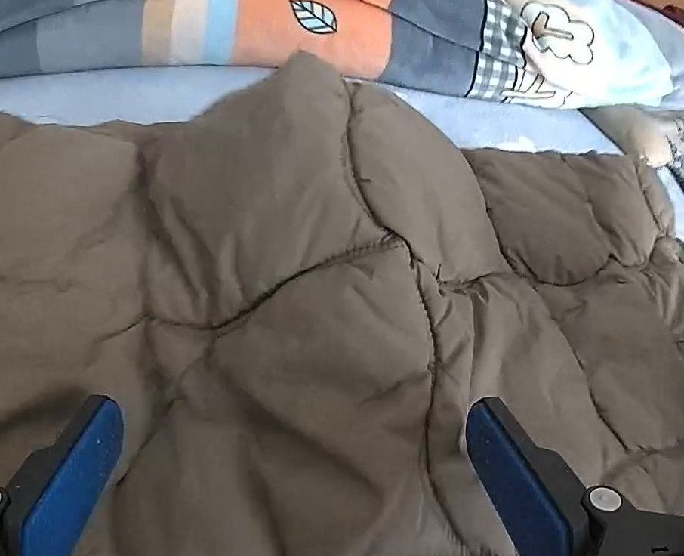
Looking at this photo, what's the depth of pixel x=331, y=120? 0.153 metres
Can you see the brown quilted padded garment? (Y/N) Y
